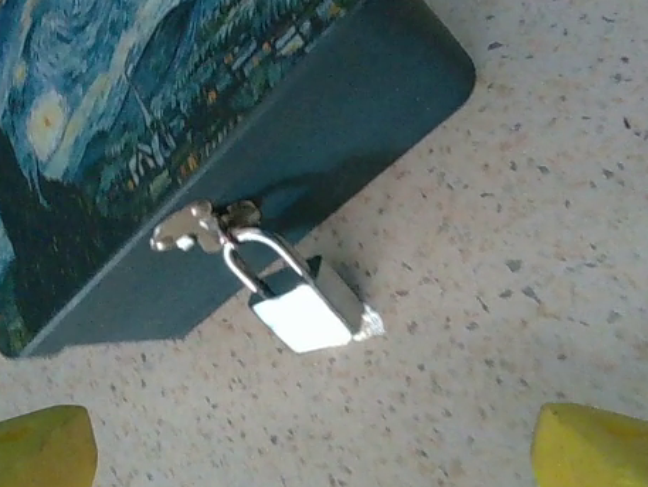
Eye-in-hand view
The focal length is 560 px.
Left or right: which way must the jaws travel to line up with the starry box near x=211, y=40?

left

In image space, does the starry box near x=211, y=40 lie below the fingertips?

no

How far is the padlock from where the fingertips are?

8.8cm

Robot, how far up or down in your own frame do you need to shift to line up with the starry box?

up by 5.2cm

